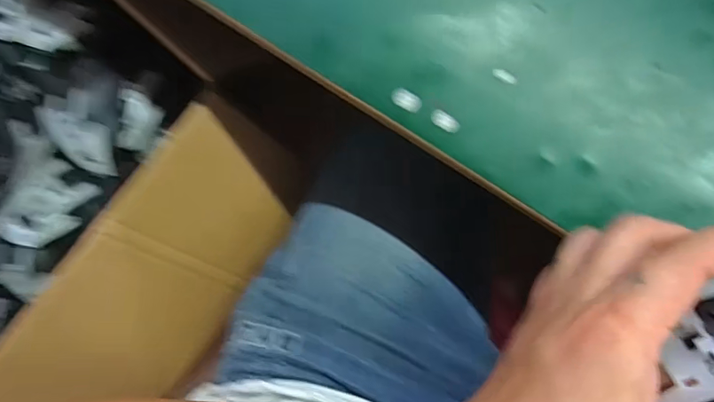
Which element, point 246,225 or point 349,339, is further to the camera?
point 246,225

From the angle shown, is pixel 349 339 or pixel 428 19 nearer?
pixel 428 19

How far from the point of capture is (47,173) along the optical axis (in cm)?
47.9

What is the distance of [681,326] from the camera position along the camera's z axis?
18.3 centimetres

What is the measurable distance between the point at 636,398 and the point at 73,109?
0.477m

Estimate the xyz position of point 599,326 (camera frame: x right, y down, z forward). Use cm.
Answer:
(8.8, 4.5, 17.8)

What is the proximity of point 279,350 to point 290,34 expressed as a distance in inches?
9.83

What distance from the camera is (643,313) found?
17.5cm

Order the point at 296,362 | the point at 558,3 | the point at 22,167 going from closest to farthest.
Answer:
the point at 558,3
the point at 296,362
the point at 22,167

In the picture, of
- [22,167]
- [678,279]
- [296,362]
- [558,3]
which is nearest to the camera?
[678,279]

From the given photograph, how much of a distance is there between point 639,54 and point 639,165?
6.5 centimetres

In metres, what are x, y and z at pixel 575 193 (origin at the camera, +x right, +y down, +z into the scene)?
(0.129, -0.004, 0.286)

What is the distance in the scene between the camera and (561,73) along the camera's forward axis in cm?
28.9

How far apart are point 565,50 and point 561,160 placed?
0.066 meters

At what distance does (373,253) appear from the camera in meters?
0.428

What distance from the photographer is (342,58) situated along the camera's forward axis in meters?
0.300

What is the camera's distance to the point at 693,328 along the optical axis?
0.181 m

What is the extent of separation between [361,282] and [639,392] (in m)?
0.267

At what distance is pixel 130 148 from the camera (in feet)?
1.591

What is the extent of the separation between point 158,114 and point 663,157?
17.00 inches

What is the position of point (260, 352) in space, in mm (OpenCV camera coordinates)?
(-78, 124, 412)

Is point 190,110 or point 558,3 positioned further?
point 190,110

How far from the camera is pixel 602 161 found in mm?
287
